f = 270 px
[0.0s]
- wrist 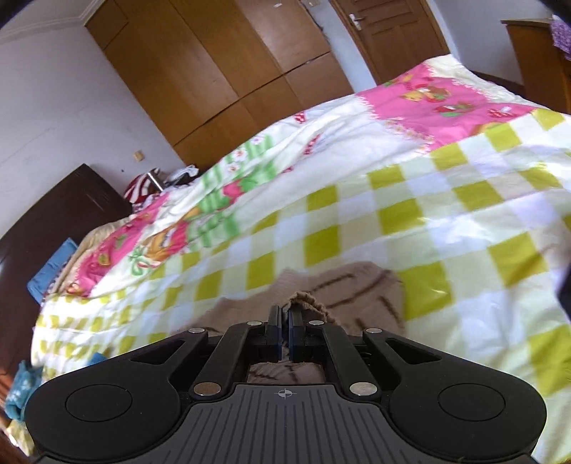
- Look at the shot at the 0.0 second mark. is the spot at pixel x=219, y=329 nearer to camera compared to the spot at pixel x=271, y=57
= Yes.
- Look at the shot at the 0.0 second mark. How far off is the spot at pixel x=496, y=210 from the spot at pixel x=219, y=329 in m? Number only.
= 0.39
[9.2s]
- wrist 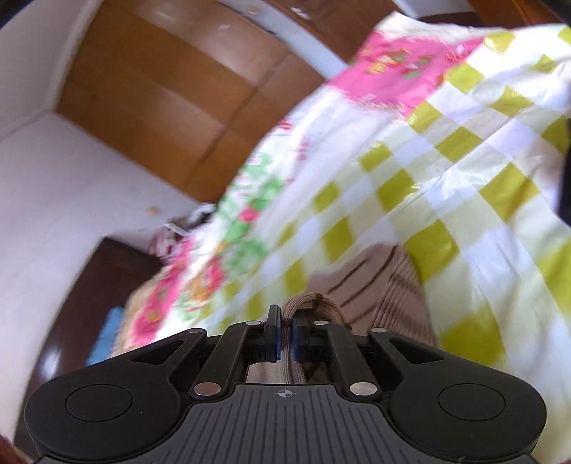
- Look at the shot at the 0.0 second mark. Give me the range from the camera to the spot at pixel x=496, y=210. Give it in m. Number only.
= 0.23
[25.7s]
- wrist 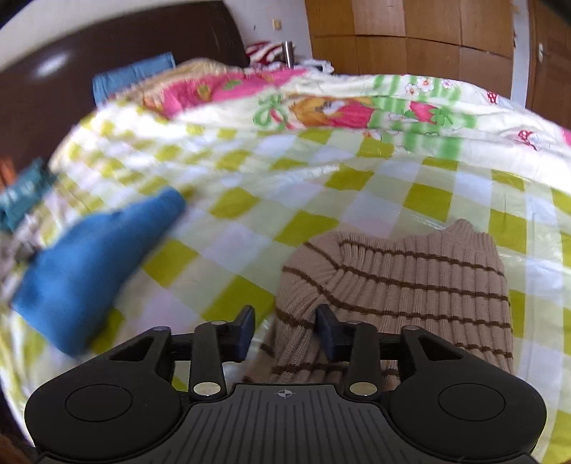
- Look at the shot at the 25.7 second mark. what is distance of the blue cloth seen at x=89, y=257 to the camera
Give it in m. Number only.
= 0.23
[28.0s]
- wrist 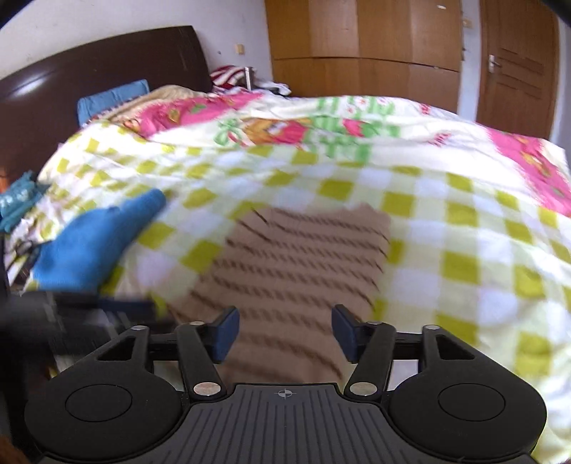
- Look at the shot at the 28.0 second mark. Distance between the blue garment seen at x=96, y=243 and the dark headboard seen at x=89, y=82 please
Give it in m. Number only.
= 1.02
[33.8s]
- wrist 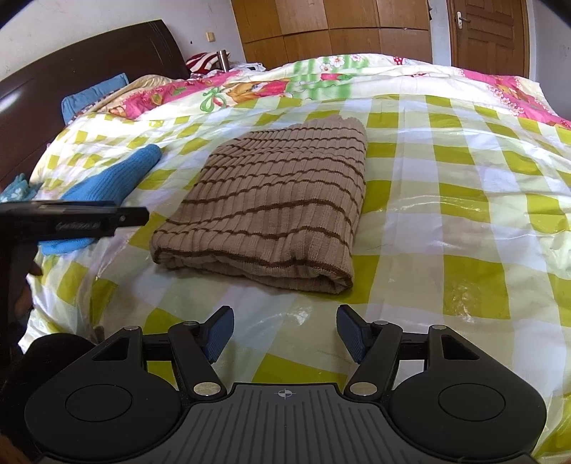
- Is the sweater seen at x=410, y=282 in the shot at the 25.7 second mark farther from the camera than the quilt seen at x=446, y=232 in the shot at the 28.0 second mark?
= No.
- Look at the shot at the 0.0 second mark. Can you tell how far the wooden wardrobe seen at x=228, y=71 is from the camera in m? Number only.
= 1.75
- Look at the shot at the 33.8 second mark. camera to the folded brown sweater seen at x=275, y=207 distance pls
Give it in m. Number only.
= 0.22
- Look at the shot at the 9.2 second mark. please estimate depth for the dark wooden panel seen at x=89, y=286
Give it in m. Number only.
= 1.24
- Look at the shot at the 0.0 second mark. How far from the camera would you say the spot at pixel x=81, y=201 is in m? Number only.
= 1.21
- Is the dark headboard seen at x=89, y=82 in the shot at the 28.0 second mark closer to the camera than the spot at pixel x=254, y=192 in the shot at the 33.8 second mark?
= No.
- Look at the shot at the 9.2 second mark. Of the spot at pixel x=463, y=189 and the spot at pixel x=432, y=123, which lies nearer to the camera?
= spot at pixel x=463, y=189
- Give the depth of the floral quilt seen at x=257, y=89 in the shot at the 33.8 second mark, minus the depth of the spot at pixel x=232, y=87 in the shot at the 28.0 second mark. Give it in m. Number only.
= -0.80
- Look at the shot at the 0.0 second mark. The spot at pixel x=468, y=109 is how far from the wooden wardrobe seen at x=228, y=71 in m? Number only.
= 1.96
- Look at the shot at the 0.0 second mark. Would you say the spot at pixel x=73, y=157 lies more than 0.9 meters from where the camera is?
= Yes.
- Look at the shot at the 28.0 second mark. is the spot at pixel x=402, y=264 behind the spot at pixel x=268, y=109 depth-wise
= No.
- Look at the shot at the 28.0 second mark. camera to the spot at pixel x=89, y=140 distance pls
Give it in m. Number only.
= 0.71
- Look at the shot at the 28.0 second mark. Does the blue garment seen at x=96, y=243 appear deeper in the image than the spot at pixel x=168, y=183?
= No.
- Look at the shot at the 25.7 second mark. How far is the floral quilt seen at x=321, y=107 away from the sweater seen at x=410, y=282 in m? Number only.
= 0.48
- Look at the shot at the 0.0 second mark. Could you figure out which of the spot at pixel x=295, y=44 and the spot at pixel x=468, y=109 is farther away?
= spot at pixel x=295, y=44
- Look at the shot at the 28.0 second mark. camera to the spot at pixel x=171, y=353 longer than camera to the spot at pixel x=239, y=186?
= No.
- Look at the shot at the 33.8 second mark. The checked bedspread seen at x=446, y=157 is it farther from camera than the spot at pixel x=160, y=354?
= Yes.
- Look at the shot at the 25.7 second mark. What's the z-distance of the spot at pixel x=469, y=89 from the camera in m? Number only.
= 0.61
